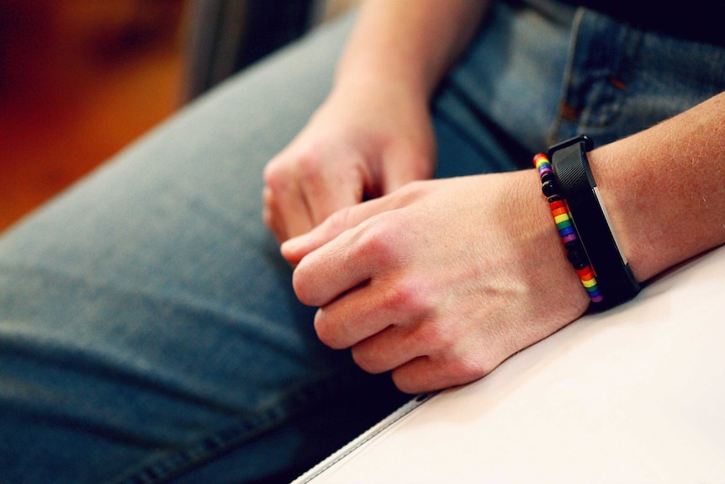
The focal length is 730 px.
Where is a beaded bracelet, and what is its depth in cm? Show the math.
Position in the image: (566, 227)
Edge pixels: (537, 155), (596, 301)
Size in the image = √((596 - 537)² + (301 - 155)²) = 157 px
True size ≈ 5.8 cm
Distance = focal length · true size / size in the image = 730 · 5.8 / 157 = 27.0 cm
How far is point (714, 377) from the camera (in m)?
0.24
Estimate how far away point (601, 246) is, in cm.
26.5
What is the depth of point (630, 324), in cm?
25.9
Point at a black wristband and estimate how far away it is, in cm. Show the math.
Position in the image: (592, 221)
Edge pixels: (563, 142), (621, 302)
Size in the image = √((621 - 563)² + (302 - 142)²) = 170 px
True size ≈ 6.2 cm
Distance = focal length · true size / size in the image = 730 · 6.2 / 170 = 26.6 cm
